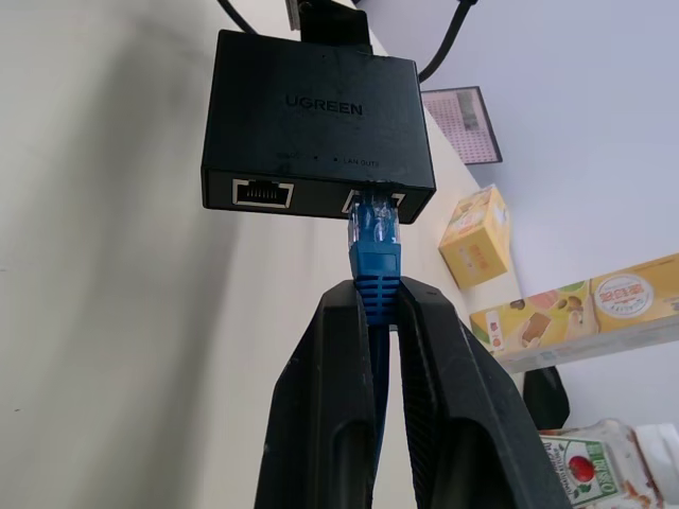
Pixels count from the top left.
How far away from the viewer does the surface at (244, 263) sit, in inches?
It's 8.6 in away.

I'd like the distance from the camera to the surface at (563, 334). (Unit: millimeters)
Roughly 405 mm.

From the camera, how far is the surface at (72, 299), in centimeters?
The surface at (72, 299) sits about 14.5 cm away.

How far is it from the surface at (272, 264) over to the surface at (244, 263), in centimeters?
About 2.1 cm.

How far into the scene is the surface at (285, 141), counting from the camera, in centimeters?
11.0 cm from the camera.

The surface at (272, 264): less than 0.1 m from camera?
No

